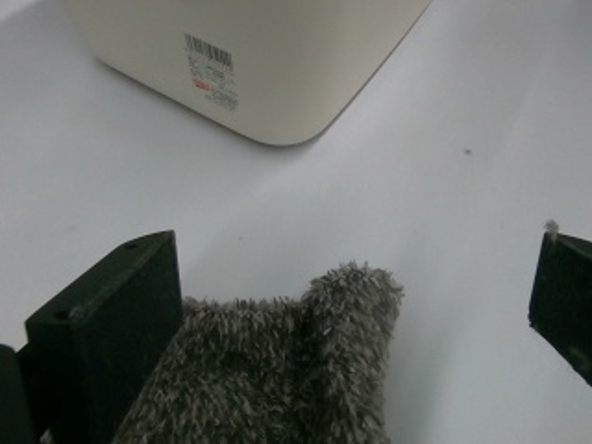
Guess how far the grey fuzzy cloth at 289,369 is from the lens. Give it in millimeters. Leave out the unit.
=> 135
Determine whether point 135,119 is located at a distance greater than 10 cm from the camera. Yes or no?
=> Yes.
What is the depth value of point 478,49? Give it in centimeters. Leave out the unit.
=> 28.3
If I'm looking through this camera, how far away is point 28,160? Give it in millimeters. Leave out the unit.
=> 222
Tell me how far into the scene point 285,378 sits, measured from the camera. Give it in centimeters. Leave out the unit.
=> 13.3
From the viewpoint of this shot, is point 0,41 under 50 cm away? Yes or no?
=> Yes.
